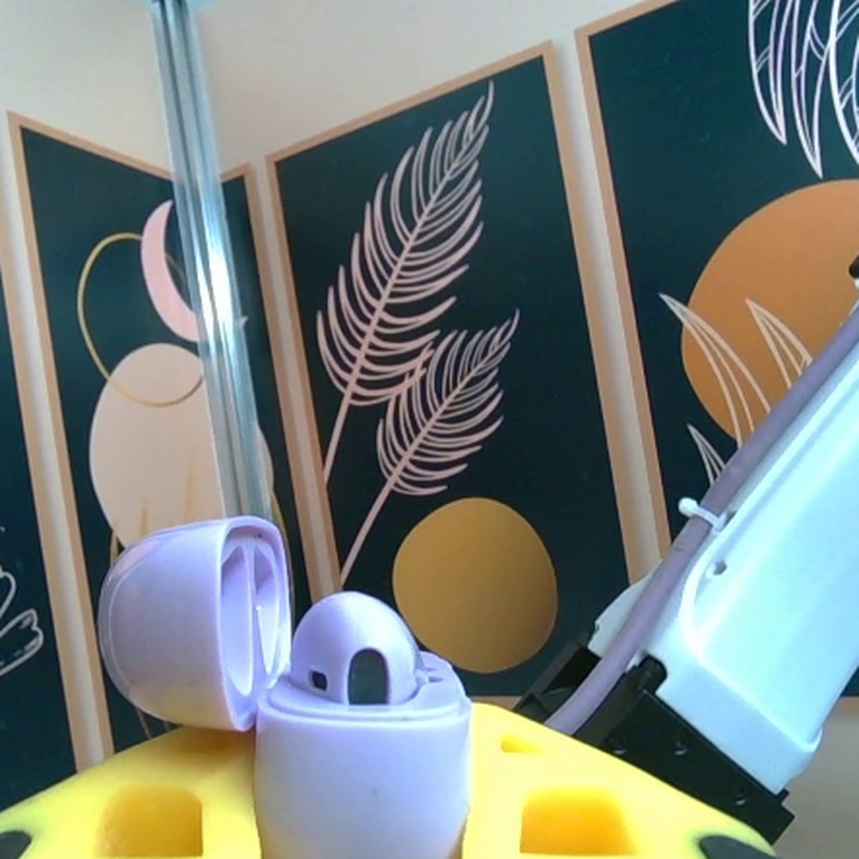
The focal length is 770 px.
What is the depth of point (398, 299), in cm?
80.2
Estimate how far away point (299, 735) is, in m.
0.067
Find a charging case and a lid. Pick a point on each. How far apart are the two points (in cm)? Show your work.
Charging case: pixel (361, 805), depth: about 6.4 cm
Lid: pixel (187, 625), depth: about 7.3 cm
Difference across the image: about 2.1 cm
Depth difference = 7.3 - 6.4 = 0.9 cm
Total distance = sqrt(difference across the image^2 + depth difference^2) = sqrt(2.1^2 + 0.9^2) = 2.3 cm
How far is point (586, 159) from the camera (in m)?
0.701
